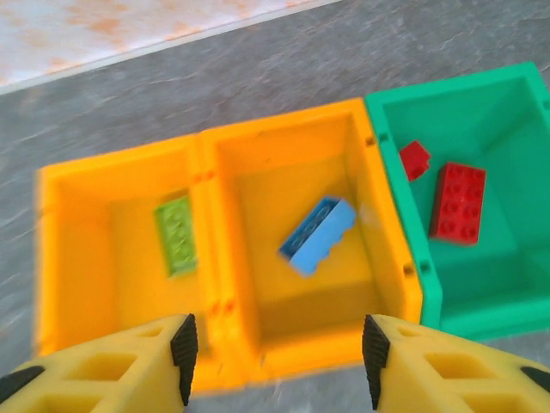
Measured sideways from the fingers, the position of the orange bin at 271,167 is 0.6cm left.
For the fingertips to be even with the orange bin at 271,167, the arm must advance 21.7cm.
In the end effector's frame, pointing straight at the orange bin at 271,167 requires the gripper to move down.
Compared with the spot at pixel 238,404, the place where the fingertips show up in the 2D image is higher.
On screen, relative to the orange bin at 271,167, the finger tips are lower.
